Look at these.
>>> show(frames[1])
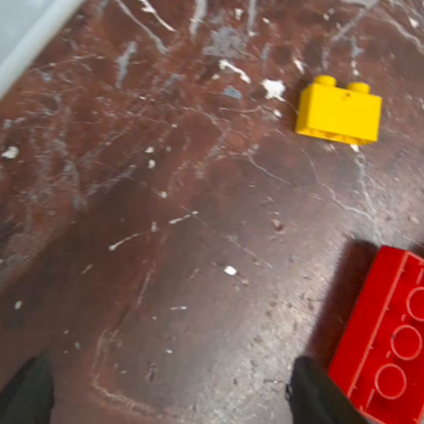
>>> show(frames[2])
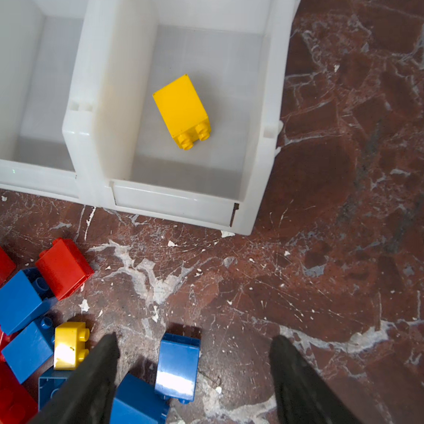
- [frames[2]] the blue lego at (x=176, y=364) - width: 3.1 centimetres.
